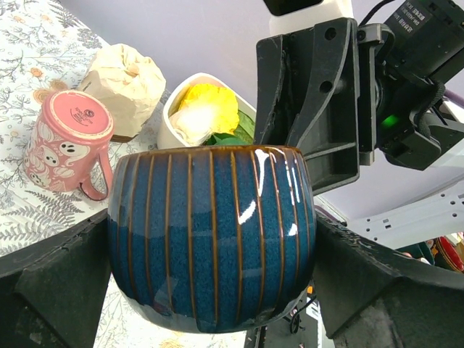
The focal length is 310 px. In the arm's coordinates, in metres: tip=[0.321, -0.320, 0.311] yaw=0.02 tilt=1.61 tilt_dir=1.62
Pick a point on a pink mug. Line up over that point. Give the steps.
Pink mug: pixel (74, 125)
Going straight down, the gripper lands at: (210, 216)
Error right in the picture ~ -0.076 m
Error up in the picture ~ 0.205 m
Picture right, in the arm's axes = (cos(yaw), sin(yaw)) = (cos(0.02), sin(0.02)) = (1.000, 0.020)
Picture up, in the arm's axes = (-sin(yaw), cos(yaw)) = (-0.020, 1.000)
Move = error right * picture right + error up * picture up = -0.076 * (1.000, 0.020) + 0.205 * (-0.020, 1.000) = (-0.080, 0.203) m
Target = tip + move = (0.321, -0.320) + (-0.080, 0.203) = (0.241, -0.117) m
Distance to move = sqrt((-0.080)**2 + 0.203**2) = 0.218 m
Lined up before moving (within 0.02 m)? 0.218 >= 0.02, so no
